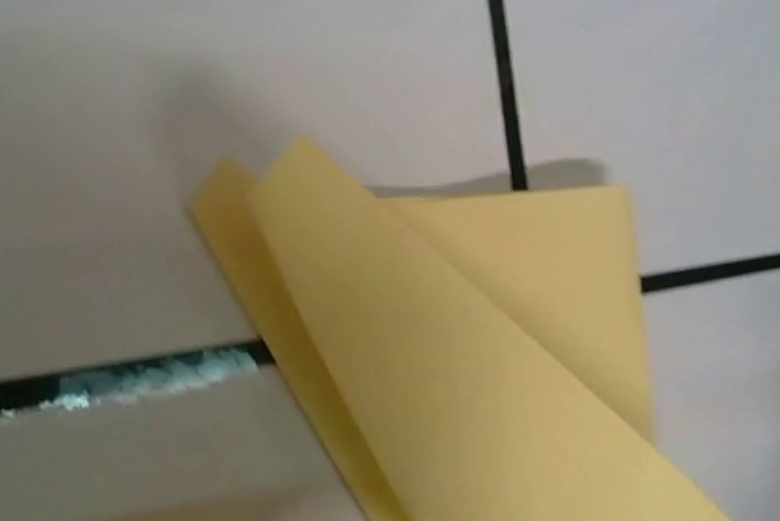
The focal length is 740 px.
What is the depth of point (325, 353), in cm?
10.1
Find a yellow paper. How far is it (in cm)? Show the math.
Position in the image: (490, 440)
Edge pixels: (403, 508), (548, 352)
Size in the image = √((548 − 403)² + (508 − 352)²) = 213 px
Physical size ≈ 3.2 cm
Distance from the camera = focal length × physical size / size in the image = 740 × 3.2 / 213 = 11.1 cm
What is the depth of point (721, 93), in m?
0.164
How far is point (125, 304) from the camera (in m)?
0.095
